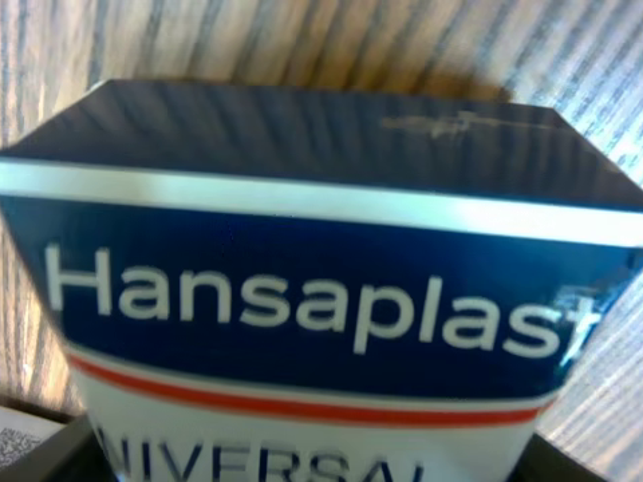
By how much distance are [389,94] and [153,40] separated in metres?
0.044

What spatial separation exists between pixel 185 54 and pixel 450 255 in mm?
61

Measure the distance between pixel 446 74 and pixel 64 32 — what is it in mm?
71

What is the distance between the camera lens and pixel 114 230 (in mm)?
47

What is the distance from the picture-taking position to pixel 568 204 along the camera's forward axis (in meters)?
0.047

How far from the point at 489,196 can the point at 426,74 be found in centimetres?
4.2

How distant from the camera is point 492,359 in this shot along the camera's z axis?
54 mm

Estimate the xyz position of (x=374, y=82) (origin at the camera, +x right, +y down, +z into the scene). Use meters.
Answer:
(0.010, -0.029, 0.080)

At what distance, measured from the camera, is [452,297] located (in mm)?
50

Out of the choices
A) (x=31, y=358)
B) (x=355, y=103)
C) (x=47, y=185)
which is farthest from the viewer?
(x=31, y=358)

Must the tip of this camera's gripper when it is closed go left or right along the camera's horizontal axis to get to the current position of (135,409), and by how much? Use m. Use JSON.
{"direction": "left", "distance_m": 0.018}

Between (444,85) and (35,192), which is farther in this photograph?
(444,85)

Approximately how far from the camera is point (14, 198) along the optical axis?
0.150 ft

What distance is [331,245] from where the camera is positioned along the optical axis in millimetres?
48

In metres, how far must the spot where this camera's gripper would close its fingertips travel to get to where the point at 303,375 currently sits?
0.044

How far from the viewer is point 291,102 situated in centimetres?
6.8

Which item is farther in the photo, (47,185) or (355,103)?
(355,103)

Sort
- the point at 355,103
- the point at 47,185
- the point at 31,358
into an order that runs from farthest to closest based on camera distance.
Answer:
the point at 31,358 > the point at 355,103 > the point at 47,185

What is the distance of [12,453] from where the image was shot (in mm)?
113

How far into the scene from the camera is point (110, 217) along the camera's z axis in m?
0.047

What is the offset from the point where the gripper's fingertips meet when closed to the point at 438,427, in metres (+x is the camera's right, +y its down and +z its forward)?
(0.022, -0.010, -0.037)

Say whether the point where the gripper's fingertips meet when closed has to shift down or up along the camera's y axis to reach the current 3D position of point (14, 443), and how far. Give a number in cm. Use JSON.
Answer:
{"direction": "down", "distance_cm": 2.3}

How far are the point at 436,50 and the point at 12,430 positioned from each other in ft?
0.481

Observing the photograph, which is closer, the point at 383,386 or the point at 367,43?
the point at 383,386

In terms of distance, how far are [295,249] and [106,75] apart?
6.0cm

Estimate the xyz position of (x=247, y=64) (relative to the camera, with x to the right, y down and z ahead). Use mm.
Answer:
(-14, -33, 79)

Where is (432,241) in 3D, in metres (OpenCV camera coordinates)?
(0.012, 0.000, 0.048)
